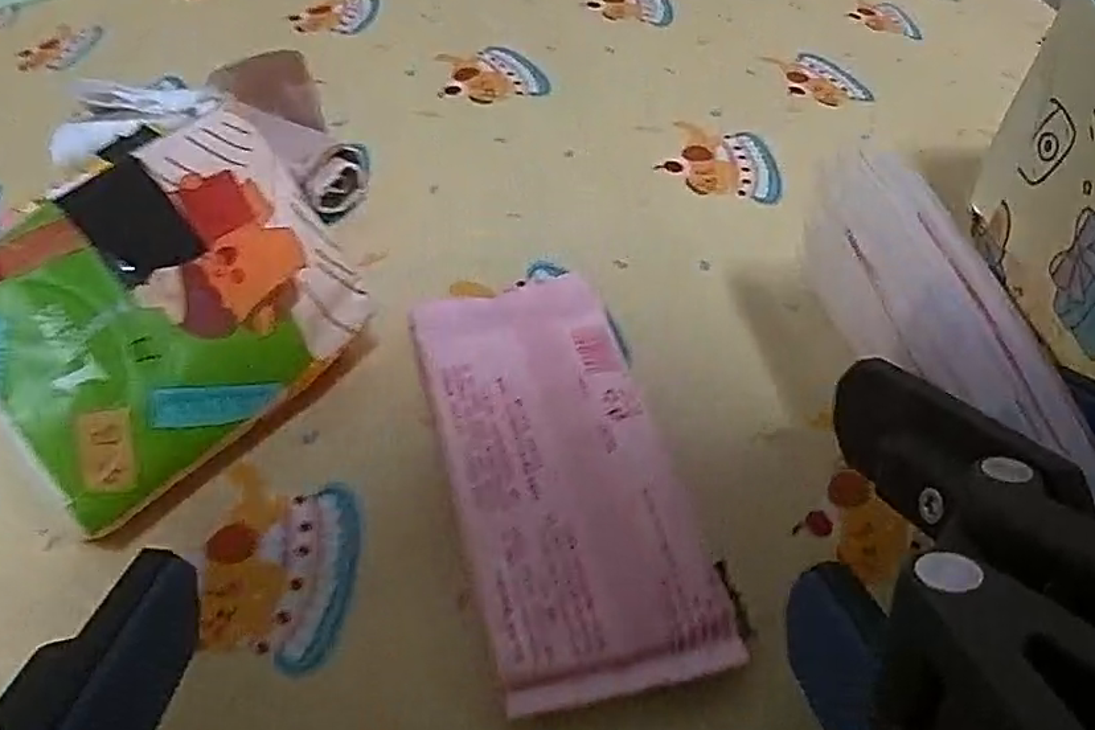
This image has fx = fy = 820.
1. If this shot were displayed mirrored, like a selfie preview, is the flat pink pack at <561, 471> on the left or right of the green tissue pack at <151, 325>?
left
2. Which way must the camera pan, right or left, for the rolled beige cloth at <296, 114> to arrive at the middle of the frame?
left
3. If the camera photo were rotated 360 degrees, which side of the flat pink pack at <561, 471> would the green tissue pack at <151, 325> appear on: right or left?
left
